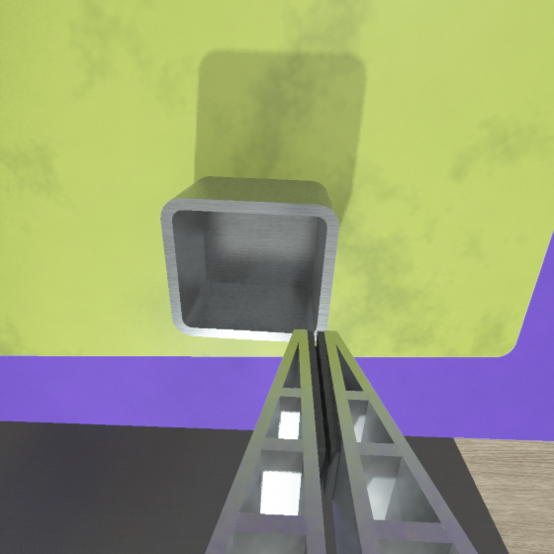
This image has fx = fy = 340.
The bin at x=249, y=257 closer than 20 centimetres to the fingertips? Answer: yes
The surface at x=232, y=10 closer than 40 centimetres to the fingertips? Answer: yes
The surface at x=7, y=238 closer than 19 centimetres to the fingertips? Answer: no
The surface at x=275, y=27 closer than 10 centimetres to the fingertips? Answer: no
